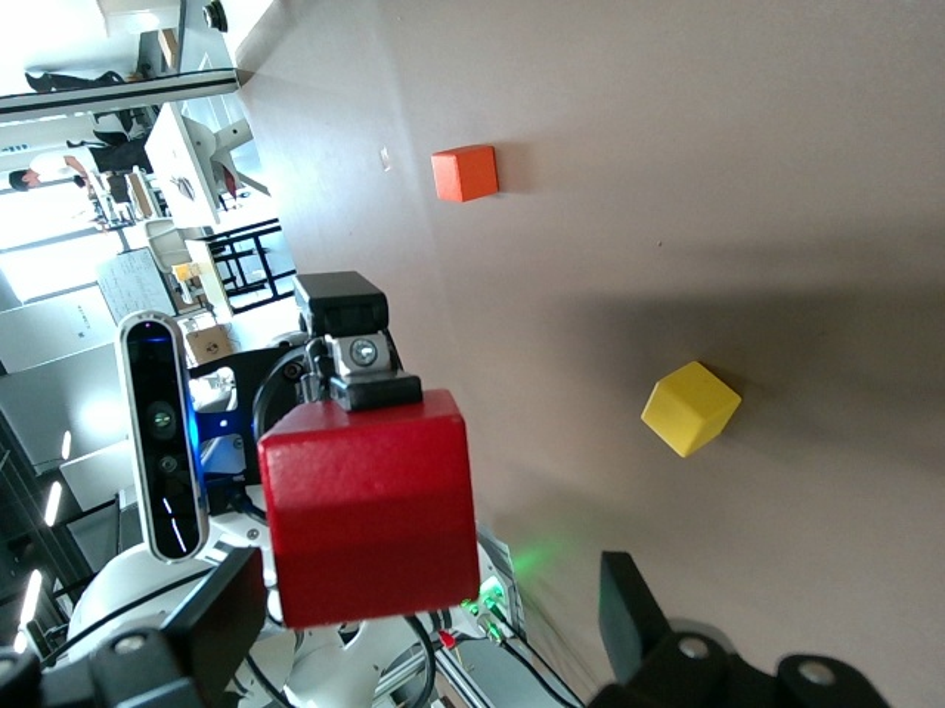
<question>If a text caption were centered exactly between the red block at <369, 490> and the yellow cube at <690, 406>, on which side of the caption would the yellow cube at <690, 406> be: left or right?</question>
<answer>Right</answer>
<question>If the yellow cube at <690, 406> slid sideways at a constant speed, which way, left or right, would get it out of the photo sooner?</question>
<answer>Right</answer>
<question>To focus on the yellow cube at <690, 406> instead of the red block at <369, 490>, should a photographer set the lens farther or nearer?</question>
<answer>Farther</answer>
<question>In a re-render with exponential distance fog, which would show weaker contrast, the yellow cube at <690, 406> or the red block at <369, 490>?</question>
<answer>The yellow cube</answer>
